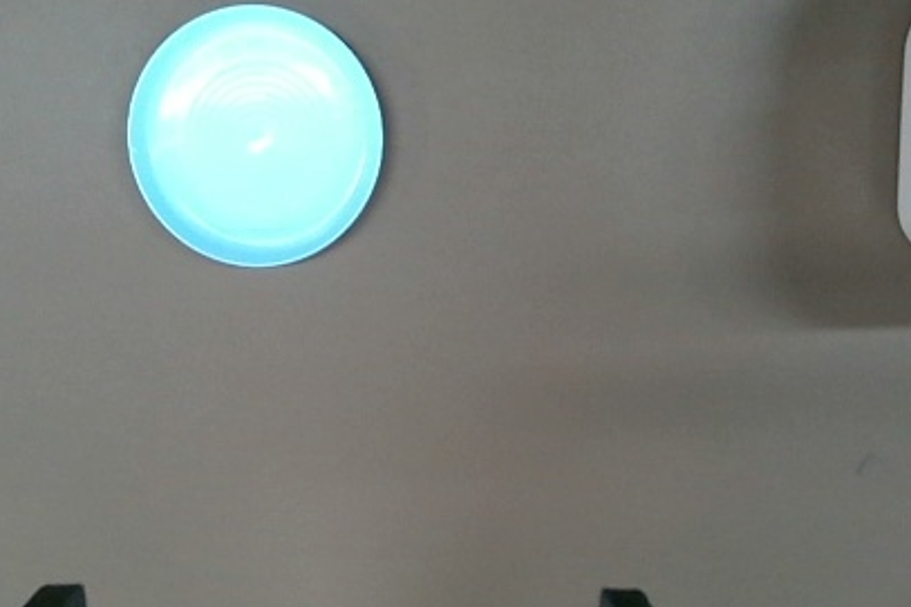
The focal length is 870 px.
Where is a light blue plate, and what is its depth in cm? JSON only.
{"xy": [258, 126], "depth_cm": 62.4}
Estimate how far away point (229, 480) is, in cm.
68.8
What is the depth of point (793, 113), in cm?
62.0
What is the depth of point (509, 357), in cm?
66.1
